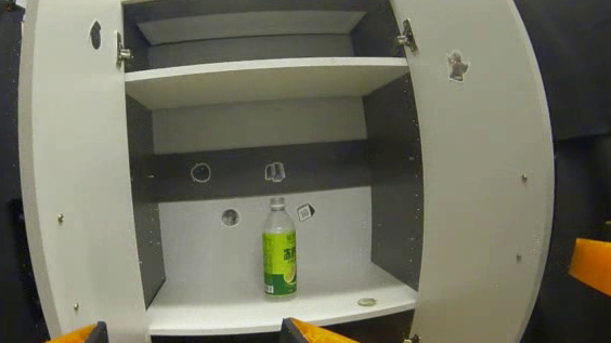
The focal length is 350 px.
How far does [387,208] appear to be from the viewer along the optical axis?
0.76 metres

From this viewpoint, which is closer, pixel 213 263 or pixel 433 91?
pixel 433 91

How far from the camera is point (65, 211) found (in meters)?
0.25

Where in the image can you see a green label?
[278, 250]

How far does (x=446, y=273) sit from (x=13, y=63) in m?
1.42

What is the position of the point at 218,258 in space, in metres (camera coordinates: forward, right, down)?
(0.781, -0.197, 0.232)

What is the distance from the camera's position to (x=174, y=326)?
50.2 cm

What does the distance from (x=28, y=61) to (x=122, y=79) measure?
277 mm

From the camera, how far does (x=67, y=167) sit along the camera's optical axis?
0.26 m

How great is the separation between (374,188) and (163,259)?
0.53 metres

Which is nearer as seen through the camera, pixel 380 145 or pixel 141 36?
pixel 141 36

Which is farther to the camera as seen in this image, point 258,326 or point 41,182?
point 258,326

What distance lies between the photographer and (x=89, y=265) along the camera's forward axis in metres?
0.29

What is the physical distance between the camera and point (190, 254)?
765mm

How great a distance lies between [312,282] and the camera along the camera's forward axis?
732mm

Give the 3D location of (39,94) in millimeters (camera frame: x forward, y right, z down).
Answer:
(212, -204, -73)

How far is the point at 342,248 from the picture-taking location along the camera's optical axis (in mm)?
853

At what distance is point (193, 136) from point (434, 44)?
1.798 ft
